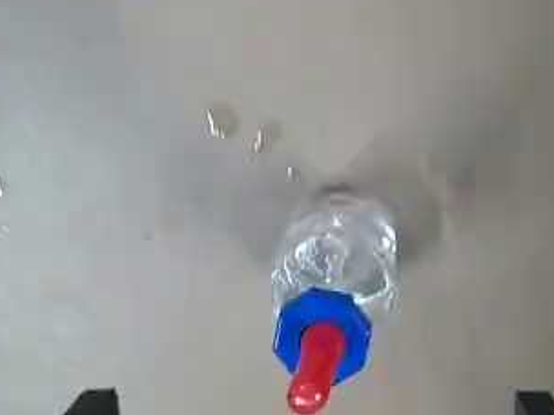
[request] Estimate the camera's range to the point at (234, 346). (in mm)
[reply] I'd estimate 389 mm.
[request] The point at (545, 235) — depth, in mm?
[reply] The point at (545, 235) sits about 340 mm away.
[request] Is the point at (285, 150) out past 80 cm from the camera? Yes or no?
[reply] no
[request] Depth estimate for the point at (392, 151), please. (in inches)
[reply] Close to 13 in.
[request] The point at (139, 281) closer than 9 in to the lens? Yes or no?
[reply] no
